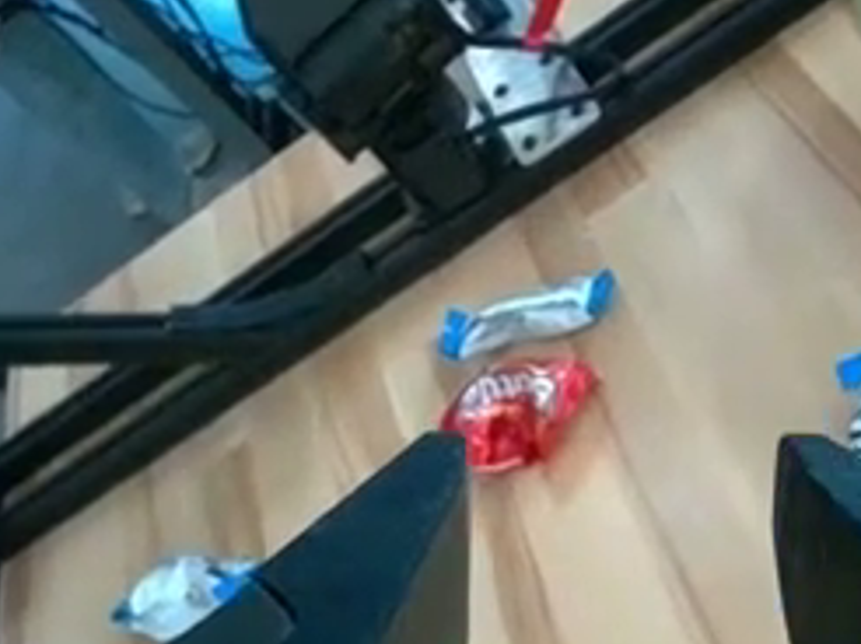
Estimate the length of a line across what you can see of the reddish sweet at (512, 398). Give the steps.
Actual size: about 4.6 cm
Opposite edges: (486, 372), (555, 441)
Size in the image = sqrt((555 - 486)^2 + (441 - 372)^2) = 98 px
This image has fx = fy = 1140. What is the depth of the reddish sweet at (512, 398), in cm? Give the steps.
Depth = focal length * actual size / size in the image = 1140 * 4.6 / 98 = 53.5 cm
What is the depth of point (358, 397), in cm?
59.6
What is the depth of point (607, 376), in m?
0.520
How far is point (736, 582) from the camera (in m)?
0.432
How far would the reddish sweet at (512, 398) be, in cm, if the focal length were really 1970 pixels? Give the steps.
Depth = focal length * actual size / size in the image = 1970 * 4.6 / 98 = 92.5 cm
